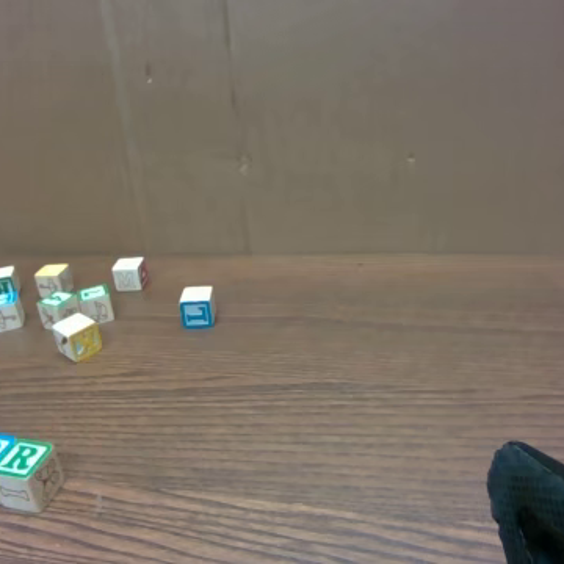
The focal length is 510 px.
- If pixel size alone were used to judge real size, would that method underestimate or overestimate the green-faced cube at [27, 475] relative to the blue-faced cube at [198, 310]? Return JSON.
- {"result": "overestimate"}
- Sweeping across the image from its left edge, which of the wooden cube at [75, 329] or the blue-faced cube at [198, 310] would the gripper draw level with first? Return JSON.
- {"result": "the wooden cube"}
- In this photo, which edge of the green-faced cube at [27, 475] faces toward the blue-faced cube at [198, 310]: left or right? Return JSON.
- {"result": "right"}
- Under the convention that brightness falls off with distance from the lens in a depth image, which object shows up more brightly, the green-faced cube at [27, 475] or the wooden cube at [75, 329]? Return JSON.
- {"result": "the green-faced cube"}
- If you swept your eyes down from the top edge of the picture, which of the wooden cube at [75, 329] or the green-faced cube at [27, 475] would you come to first? Return JSON.
- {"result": "the wooden cube"}
- With x growing to the right, is centre_x minus the green-faced cube at [27, 475]'s x less than zero? Return JSON.
- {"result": "no"}
